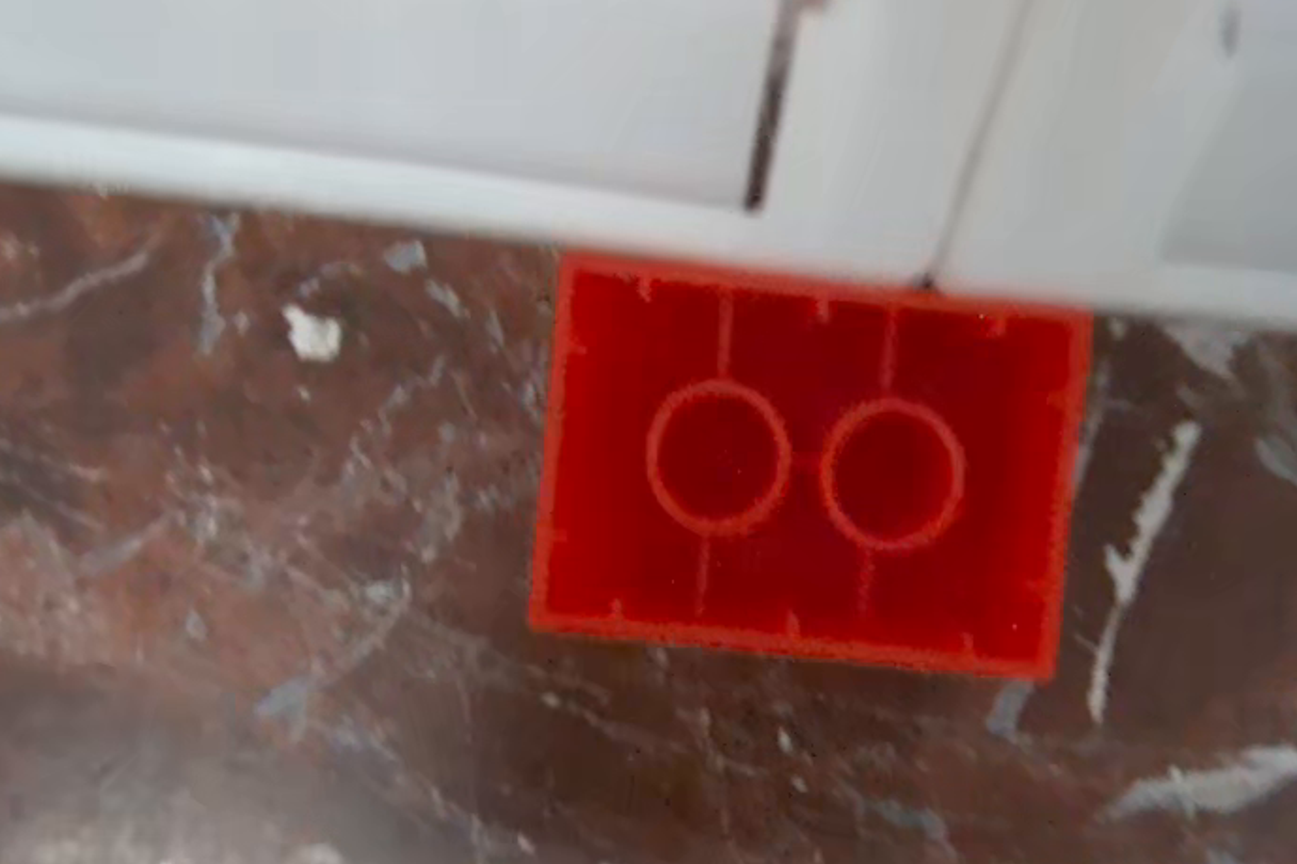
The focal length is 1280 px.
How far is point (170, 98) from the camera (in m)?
0.10
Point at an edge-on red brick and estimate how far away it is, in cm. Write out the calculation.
Location: (808, 471)
Edge pixels: (548, 442), (1070, 497)
Size in the image = sqrt((1070 - 548)^2 + (497 - 442)^2) = 525 px
Real size: about 4.8 cm
Distance = focal length * real size / size in the image = 1280 * 4.8 / 525 = 11.7 cm
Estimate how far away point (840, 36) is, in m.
0.09
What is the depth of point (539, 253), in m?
0.14
